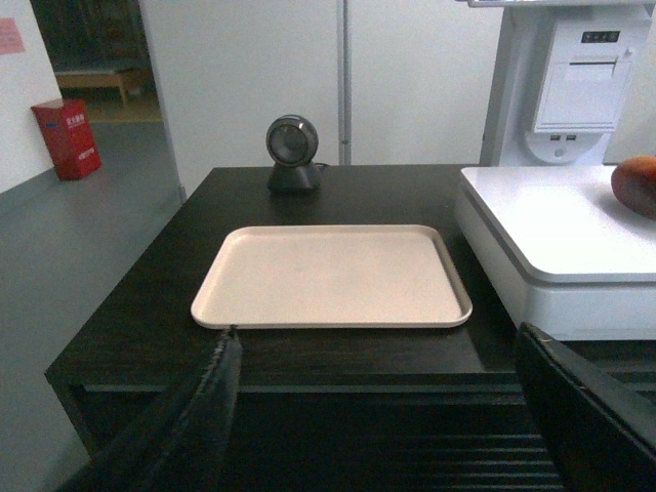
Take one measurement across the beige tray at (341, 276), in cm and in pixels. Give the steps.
True span ≈ 30.2 cm
Endpoints: (206, 277), (457, 276)
Span in pixels = √((457 − 206)² + (277 − 276)²) = 251 px
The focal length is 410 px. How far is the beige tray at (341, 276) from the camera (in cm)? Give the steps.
Distance = focal length × true span / span in pixels = 410 × 30.2 / 251 = 49.3 cm
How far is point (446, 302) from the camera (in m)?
0.455
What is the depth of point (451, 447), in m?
0.401
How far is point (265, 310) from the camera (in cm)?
45.3
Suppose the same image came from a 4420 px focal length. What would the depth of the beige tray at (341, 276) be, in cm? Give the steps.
Distance = focal length × true span / span in pixels = 4420 × 30.2 / 251 = 531.8 cm
